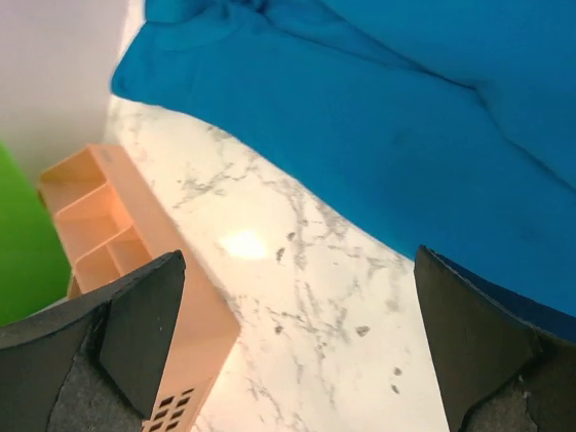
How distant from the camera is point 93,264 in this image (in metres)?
0.424

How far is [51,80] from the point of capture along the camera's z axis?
51.1cm

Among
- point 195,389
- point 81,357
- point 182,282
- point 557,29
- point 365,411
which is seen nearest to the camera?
point 81,357

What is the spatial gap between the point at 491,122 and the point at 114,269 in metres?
0.385

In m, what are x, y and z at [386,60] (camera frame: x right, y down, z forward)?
(0.061, -0.096, 0.243)

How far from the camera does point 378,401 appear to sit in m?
0.264

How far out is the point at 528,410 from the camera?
7.4cm

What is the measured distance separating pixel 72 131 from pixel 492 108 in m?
0.543

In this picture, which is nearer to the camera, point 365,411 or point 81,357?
point 81,357

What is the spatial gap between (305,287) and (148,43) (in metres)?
0.319

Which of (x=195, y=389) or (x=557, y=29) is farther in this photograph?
(x=195, y=389)

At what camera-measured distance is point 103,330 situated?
0.090 meters

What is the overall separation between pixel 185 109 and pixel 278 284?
0.194 meters

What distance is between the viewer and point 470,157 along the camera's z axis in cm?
20.8

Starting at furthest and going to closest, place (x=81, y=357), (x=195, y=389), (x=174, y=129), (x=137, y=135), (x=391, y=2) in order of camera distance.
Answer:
(x=137, y=135) > (x=174, y=129) > (x=195, y=389) > (x=391, y=2) > (x=81, y=357)

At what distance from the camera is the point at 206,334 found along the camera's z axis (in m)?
0.347

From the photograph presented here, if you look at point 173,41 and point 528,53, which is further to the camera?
point 173,41

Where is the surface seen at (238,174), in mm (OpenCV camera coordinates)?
(-44, -37, 361)

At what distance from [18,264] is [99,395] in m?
0.454

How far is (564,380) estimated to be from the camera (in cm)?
6.3

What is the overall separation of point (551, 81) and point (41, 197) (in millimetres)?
528

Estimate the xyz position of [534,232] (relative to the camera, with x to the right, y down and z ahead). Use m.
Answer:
(0.118, 0.008, 0.188)

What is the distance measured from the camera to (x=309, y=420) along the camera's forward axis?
1.020 feet
